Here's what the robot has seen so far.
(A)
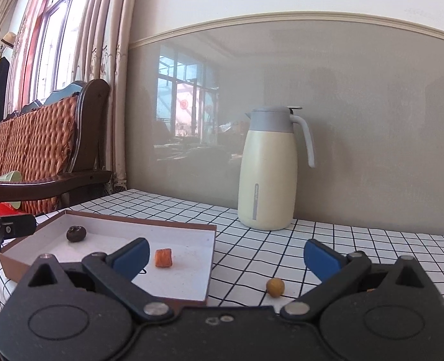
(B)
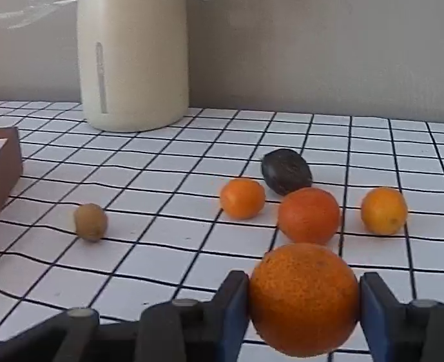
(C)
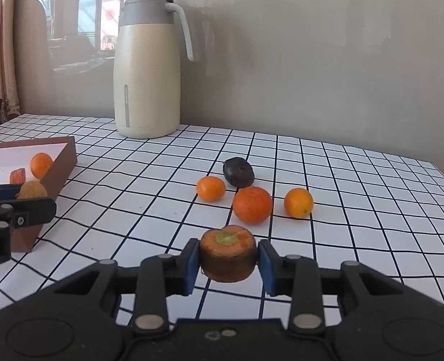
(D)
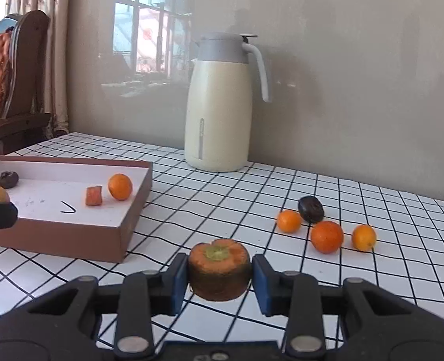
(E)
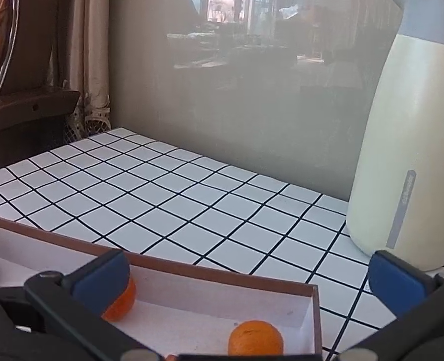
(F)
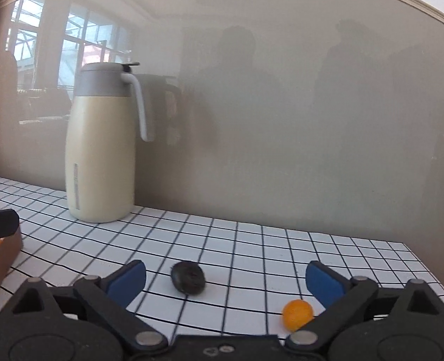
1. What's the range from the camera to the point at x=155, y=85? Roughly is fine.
19 inches.
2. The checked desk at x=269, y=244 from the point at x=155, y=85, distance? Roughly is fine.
15 inches.
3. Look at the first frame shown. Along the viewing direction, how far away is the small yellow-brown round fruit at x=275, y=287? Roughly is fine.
11 inches.
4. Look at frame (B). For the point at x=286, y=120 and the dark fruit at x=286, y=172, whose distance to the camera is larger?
The point at x=286, y=120.
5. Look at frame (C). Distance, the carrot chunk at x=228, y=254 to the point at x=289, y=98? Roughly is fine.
19 inches.
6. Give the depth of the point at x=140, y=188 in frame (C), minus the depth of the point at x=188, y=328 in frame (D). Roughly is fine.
5 inches.
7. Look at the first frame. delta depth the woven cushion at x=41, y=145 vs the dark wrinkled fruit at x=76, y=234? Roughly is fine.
16 inches.
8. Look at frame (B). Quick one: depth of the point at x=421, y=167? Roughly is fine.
17 inches.
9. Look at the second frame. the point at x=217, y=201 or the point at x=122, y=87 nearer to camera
The point at x=217, y=201.
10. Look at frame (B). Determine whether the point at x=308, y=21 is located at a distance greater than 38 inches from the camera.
No.
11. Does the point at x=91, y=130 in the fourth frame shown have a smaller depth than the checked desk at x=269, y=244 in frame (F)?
No.
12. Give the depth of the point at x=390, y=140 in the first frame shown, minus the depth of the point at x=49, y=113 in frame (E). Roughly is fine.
-4 inches.
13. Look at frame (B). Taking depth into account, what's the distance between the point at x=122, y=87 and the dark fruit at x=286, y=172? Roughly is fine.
9 inches.
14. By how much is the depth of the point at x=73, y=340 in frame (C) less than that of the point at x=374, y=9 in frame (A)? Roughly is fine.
15 inches.
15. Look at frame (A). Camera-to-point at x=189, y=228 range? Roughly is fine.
17 inches.
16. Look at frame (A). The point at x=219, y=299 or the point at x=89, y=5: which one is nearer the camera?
The point at x=219, y=299.
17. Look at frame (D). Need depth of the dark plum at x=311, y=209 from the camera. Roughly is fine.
16 inches.
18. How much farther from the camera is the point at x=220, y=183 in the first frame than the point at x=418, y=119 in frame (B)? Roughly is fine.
5 inches.
